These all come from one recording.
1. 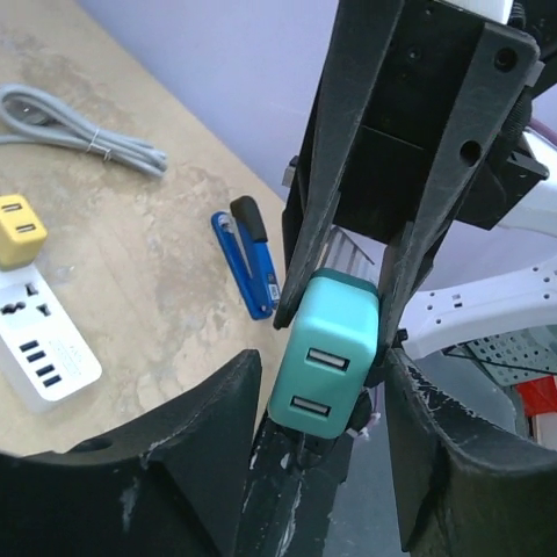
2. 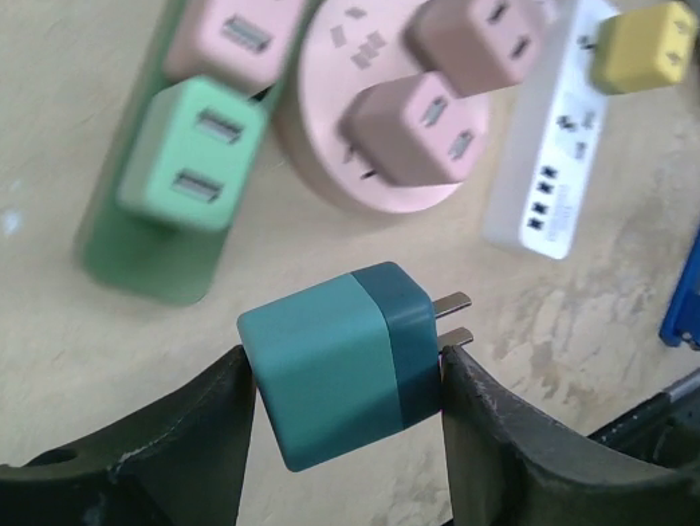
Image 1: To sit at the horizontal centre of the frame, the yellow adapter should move right.
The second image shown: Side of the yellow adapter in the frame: right.
